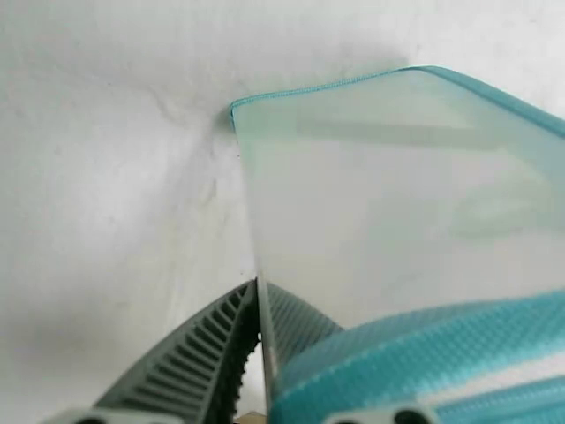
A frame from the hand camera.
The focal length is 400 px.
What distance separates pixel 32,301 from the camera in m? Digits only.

0.271

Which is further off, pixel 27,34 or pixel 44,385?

pixel 44,385

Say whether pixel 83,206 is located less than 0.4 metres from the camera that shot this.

yes

